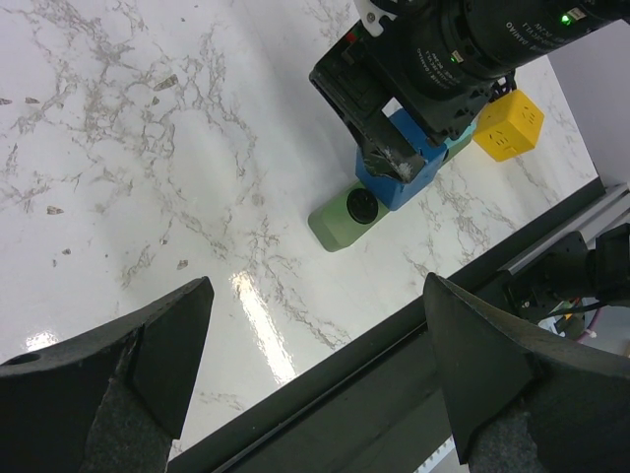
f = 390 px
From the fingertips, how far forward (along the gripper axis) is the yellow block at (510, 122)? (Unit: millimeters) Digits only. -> 335
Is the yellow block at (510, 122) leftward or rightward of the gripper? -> right
